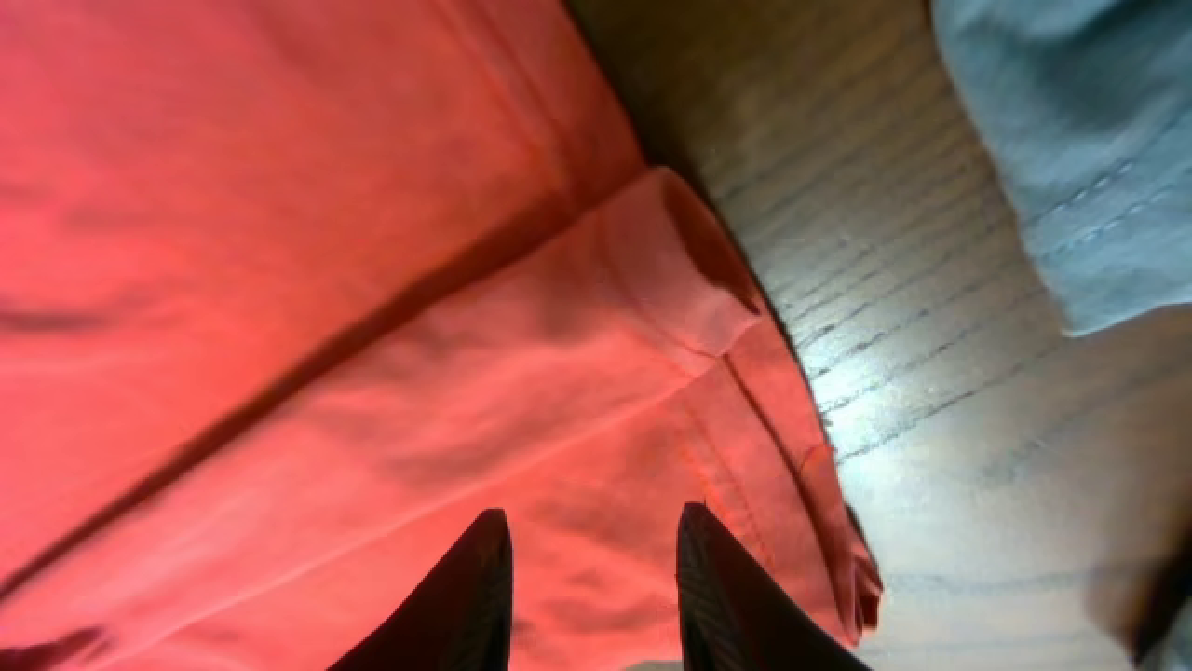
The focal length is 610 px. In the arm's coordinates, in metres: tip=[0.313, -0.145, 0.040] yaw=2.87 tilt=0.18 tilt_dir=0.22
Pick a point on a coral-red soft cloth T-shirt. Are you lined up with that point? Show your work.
Coral-red soft cloth T-shirt: at (382, 317)
Where the gripper would land: (625, 383)
Gap right in the image ~ -0.059 m
Gap up in the image ~ 0.010 m
Image right, in the arm's axes = (cos(yaw), sin(yaw)) = (cos(2.87), sin(2.87)) = (-0.963, 0.268)
Image up, in the arm's axes = (-sin(yaw), cos(yaw)) = (-0.268, -0.963)
Move = gap right * image right + gap up * image up = -0.059 * (-0.963, 0.268) + 0.010 * (-0.268, -0.963) = (0.054, -0.025) m
New position = tip + move = (0.313, -0.145) + (0.054, -0.025) = (0.367, -0.170) m
Length of the move = sqrt(0.054**2 + (-0.025)**2) = 0.060 m
Lined up (within 0.02 m)? 0.060 >= 0.02, so no
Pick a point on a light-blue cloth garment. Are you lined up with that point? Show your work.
Light-blue cloth garment: at (1070, 68)
Where the gripper would land: (625, 383)
Gap right in the image ~ 0.063 m
Gap up in the image ~ 0.068 m
Image right, in the arm's axes = (cos(yaw), sin(yaw)) = (cos(2.87), sin(2.87)) = (-0.963, 0.268)
Image up, in the arm's axes = (-sin(yaw), cos(yaw)) = (-0.268, -0.963)
Move = gap right * image right + gap up * image up = 0.063 * (-0.963, 0.268) + 0.068 * (-0.268, -0.963) = (-0.079, -0.049) m
New position = tip + move = (0.313, -0.145) + (-0.079, -0.049) = (0.234, -0.194) m
Length of the move = sqrt((-0.079)**2 + (-0.049)**2) = 0.093 m
Lined up (within 0.02 m)? 0.093 >= 0.02, so no
